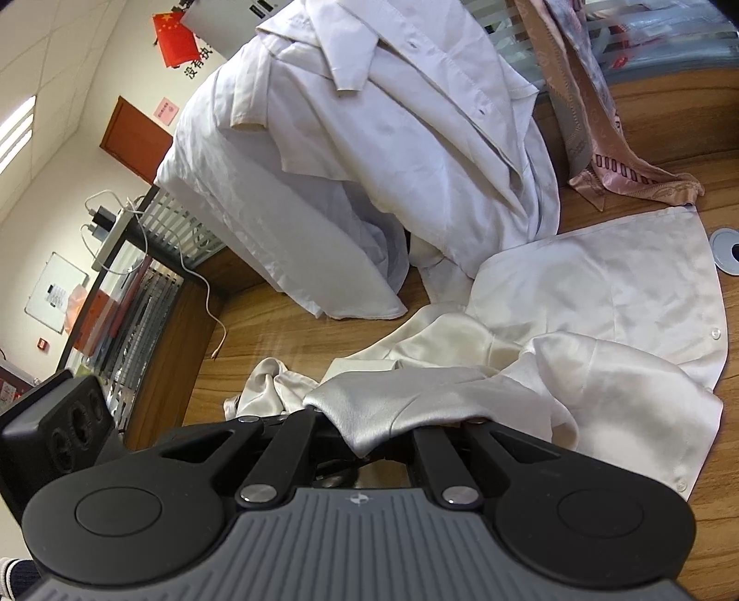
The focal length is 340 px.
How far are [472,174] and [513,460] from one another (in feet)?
1.20

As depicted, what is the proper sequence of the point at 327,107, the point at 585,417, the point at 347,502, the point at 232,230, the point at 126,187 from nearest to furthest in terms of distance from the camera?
the point at 347,502
the point at 585,417
the point at 327,107
the point at 232,230
the point at 126,187

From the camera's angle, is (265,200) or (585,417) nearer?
(585,417)

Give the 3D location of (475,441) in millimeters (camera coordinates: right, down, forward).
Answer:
(27, 31, 75)

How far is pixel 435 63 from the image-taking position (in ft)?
0.83

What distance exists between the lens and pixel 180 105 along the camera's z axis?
8.215 feet

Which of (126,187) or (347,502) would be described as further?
(126,187)

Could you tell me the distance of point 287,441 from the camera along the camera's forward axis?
7.5 cm

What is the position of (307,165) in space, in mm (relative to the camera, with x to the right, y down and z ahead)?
(-56, -149, 327)

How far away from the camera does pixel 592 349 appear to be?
0.26 meters

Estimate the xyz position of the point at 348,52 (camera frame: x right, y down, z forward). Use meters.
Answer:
(-0.013, -0.231, 0.244)

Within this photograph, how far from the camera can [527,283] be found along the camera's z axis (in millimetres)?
354

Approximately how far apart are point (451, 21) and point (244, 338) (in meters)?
0.69

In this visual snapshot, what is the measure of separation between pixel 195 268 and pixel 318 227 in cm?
55.6

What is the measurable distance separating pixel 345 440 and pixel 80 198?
14.741 ft

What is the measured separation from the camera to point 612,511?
0.04m

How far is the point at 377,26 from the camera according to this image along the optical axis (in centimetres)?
23.1

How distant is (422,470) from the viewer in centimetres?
6.5

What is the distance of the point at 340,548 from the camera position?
0.143 ft

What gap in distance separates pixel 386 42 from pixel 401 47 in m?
0.01

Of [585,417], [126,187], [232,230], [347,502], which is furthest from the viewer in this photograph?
[126,187]

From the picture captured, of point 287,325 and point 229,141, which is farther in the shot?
point 287,325

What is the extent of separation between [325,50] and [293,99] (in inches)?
2.73
